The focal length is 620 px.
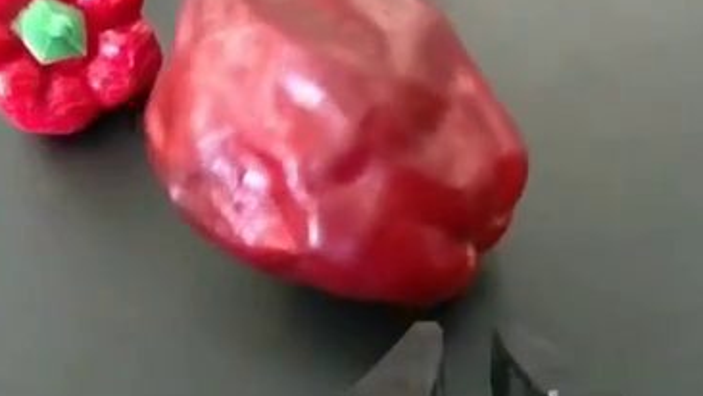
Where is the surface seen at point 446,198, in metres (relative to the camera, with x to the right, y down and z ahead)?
(0.017, 0.000, 0.109)

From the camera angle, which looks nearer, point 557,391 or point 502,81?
point 557,391

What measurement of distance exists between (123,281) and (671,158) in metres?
0.160

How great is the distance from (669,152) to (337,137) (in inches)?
4.76

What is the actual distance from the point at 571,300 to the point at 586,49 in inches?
4.71

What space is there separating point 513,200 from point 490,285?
0.125 feet

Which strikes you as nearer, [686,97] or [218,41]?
[218,41]

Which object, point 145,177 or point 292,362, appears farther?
point 145,177

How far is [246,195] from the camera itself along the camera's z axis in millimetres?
113

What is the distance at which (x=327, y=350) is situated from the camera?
0.146m

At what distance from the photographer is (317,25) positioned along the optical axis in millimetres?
114

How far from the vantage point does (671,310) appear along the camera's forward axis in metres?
0.138

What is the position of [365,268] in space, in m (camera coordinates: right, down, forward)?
(0.003, 0.012, 0.109)

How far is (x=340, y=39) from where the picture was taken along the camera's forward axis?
0.367 feet

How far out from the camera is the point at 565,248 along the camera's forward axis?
0.157m

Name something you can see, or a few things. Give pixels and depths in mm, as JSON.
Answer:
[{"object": "red bell pepper", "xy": [43, 20], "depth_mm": 189}]

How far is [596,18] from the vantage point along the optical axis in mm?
242

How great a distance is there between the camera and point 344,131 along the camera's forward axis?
4.16 inches
